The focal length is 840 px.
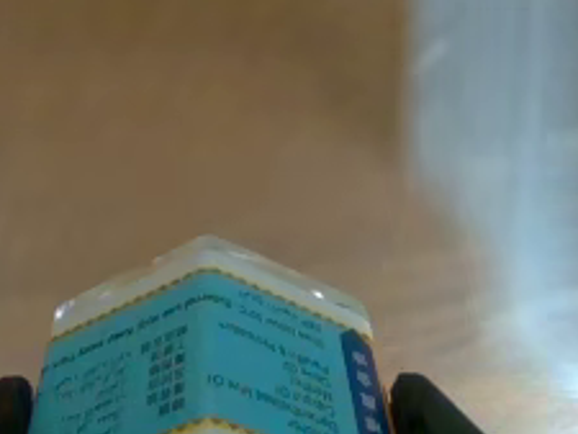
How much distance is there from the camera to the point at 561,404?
277mm

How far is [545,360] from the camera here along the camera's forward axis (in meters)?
0.27

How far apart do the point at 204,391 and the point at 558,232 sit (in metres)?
0.20

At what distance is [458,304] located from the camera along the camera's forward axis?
26.2 cm

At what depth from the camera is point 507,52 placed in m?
0.24

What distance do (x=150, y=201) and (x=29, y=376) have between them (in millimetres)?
65

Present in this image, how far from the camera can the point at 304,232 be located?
9.82 inches

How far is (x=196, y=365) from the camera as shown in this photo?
83 millimetres

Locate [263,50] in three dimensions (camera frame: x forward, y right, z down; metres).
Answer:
(0.232, -0.008, -0.047)

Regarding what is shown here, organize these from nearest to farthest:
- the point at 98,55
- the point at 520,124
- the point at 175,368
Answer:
1. the point at 175,368
2. the point at 98,55
3. the point at 520,124

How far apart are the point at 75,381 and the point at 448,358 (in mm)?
194

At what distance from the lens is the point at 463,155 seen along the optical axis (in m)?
0.25

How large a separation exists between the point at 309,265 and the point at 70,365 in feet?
0.54

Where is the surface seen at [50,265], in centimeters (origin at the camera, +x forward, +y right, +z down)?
(24.1, -7.0, 1.4)

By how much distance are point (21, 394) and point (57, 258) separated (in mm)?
155

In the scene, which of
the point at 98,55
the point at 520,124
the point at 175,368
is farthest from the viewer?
the point at 520,124

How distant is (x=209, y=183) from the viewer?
24.1 cm

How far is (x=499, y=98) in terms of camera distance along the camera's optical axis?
0.24 m

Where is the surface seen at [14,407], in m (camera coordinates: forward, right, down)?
(0.087, -0.029, 0.020)

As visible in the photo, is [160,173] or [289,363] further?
[160,173]

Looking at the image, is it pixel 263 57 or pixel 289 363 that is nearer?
pixel 289 363
